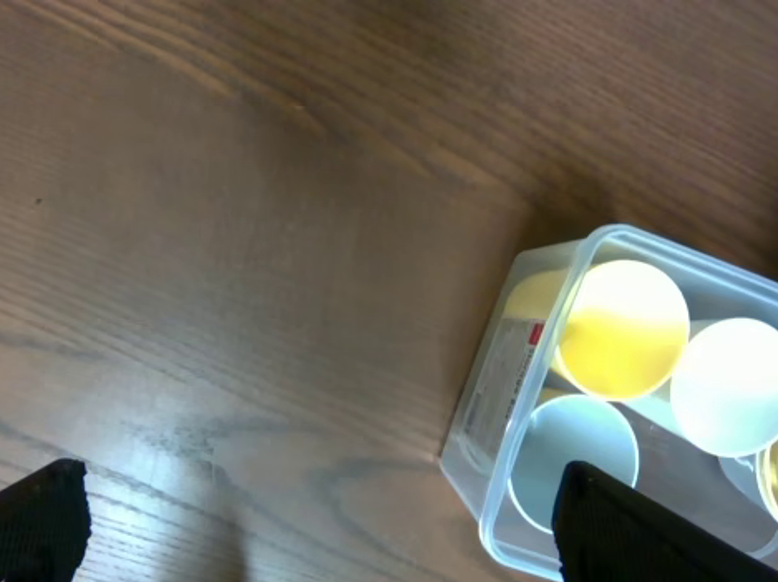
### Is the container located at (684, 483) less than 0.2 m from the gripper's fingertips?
No

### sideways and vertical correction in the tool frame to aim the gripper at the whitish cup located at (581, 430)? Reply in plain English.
Go 0.147 m right and 0.123 m down.

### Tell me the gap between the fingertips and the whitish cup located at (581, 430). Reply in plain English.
0.252 m from the fingertips.

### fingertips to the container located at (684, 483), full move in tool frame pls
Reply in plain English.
Shift 0.275 m right, 0.226 m down and 0.227 m forward.

